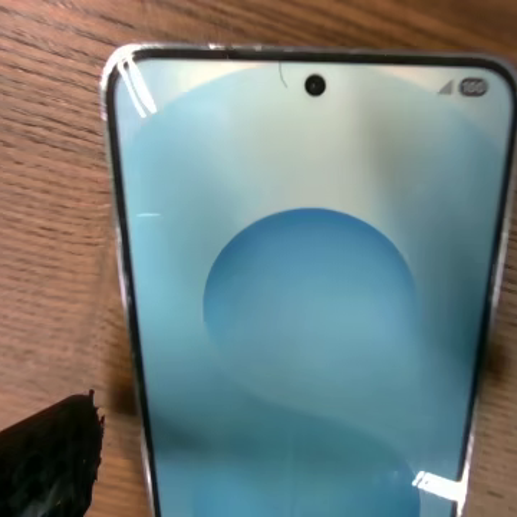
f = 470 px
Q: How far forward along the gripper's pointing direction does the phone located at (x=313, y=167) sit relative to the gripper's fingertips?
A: About 1.3 centimeters
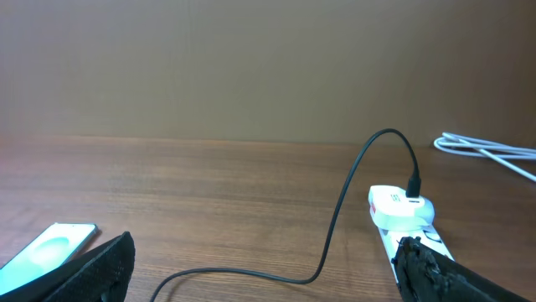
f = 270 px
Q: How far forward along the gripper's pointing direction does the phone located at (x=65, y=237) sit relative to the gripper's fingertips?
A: About 19.6 centimeters
